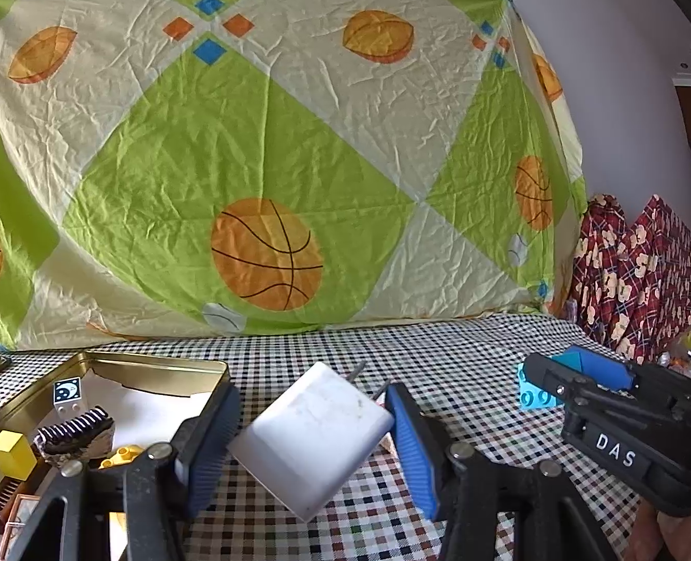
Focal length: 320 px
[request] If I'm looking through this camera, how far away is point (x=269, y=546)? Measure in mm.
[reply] Measured from the camera, point (x=269, y=546) is 137mm away.
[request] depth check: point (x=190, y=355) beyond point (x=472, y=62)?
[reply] No.
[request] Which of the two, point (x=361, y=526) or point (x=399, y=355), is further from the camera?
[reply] Of the pair point (x=361, y=526) and point (x=399, y=355), the one farther out is point (x=399, y=355).
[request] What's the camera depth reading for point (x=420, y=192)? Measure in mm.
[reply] Seen from the camera, point (x=420, y=192) lies at a depth of 486mm.
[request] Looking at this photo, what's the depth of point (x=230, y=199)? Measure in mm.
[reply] The depth of point (x=230, y=199) is 391mm.
